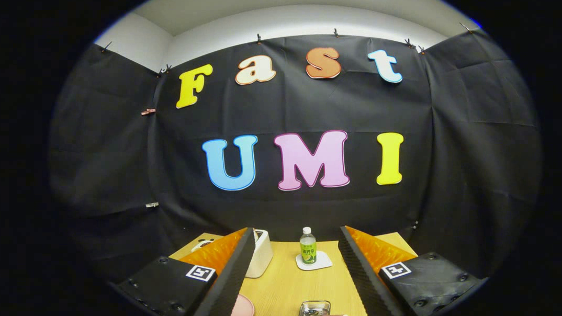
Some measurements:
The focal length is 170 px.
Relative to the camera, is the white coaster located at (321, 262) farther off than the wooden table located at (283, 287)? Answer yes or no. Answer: Yes.
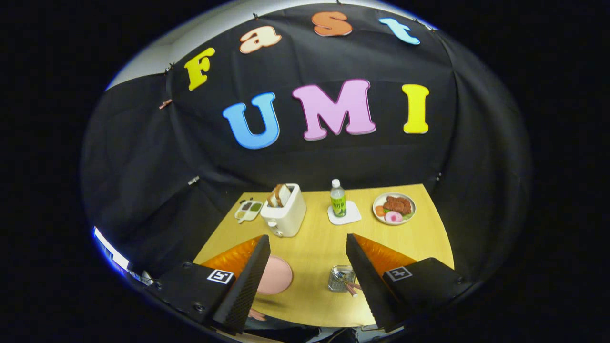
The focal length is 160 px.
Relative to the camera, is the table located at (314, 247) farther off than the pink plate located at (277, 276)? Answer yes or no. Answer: Yes.
